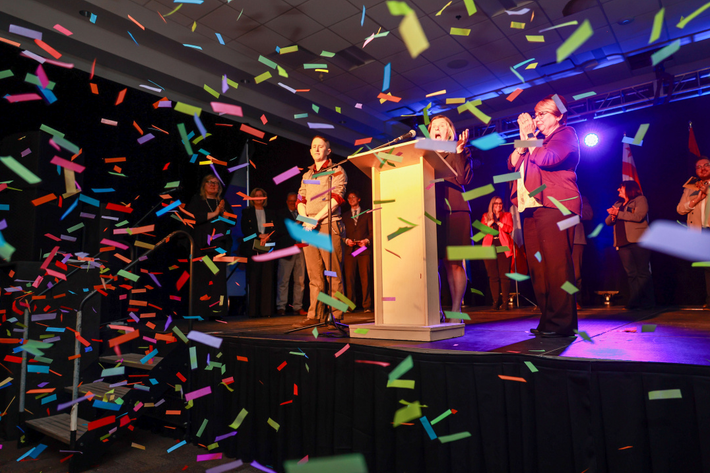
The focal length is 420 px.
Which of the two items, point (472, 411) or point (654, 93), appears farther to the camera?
point (654, 93)

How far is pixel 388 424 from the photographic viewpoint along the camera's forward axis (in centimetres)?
199

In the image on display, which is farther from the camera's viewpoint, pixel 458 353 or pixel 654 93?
pixel 654 93

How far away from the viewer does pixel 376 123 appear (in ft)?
27.9

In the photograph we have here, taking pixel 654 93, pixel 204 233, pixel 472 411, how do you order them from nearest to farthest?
1. pixel 472 411
2. pixel 204 233
3. pixel 654 93

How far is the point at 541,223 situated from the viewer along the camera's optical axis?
97.2 inches

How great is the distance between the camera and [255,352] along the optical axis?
107 inches

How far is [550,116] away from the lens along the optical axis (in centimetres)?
257

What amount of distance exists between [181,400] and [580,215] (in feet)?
9.99

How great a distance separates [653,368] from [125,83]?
629 cm

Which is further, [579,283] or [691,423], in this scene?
[579,283]

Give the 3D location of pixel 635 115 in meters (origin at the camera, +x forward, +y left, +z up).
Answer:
(6.83, -4.54, 1.96)

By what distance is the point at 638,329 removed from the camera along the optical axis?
2.93 m

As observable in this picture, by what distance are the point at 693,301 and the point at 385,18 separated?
618cm

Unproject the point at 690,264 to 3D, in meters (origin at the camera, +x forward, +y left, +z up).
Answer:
(6.39, -5.07, -0.42)

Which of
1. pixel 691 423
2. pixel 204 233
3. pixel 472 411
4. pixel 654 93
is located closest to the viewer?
pixel 691 423

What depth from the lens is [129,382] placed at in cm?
338

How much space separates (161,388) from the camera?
10.0 ft

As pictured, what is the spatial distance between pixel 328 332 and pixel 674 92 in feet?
21.8

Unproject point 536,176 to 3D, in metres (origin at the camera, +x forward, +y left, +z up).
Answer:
(2.52, -1.08, 0.36)

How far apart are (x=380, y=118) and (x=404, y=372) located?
7156mm

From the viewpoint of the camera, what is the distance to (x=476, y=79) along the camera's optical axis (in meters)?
6.90

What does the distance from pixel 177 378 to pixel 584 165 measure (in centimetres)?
729
